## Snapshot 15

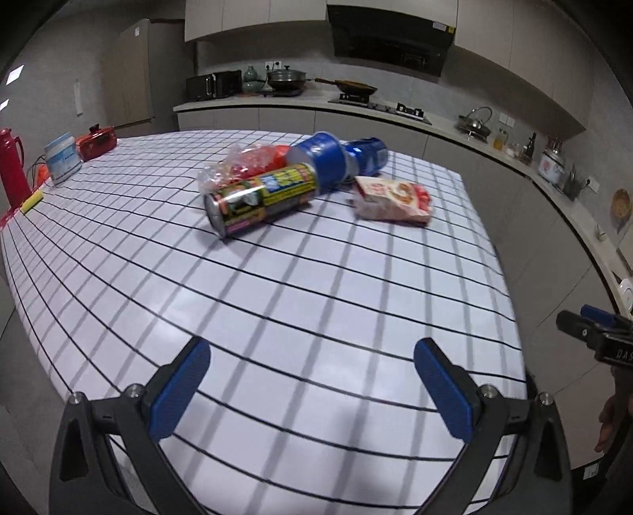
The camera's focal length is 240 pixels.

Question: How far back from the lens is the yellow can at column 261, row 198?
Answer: It's 9.7 inches away.

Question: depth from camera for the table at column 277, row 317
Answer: About 7.6 inches.

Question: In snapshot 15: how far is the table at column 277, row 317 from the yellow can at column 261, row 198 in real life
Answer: Around 5.0 inches, point to point.

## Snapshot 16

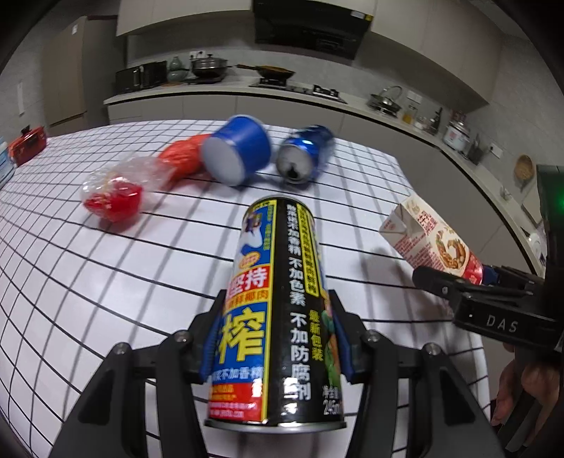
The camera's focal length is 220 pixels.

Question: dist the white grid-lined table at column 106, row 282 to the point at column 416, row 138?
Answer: Estimated: 75.1 inches.

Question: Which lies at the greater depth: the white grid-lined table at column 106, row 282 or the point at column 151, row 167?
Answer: My answer is the point at column 151, row 167.

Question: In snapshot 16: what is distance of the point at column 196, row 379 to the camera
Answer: That's 2.4 inches.

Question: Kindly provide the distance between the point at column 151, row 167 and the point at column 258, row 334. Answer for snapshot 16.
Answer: Roughly 7.8 inches.

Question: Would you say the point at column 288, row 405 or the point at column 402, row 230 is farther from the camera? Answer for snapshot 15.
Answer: The point at column 402, row 230, by depth.

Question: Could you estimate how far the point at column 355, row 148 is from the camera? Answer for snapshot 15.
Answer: Close to 12.8 inches.

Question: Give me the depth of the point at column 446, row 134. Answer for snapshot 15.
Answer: Looks like 48.0 inches.

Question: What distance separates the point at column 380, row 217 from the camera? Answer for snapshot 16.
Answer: It's about 10.4 inches away.

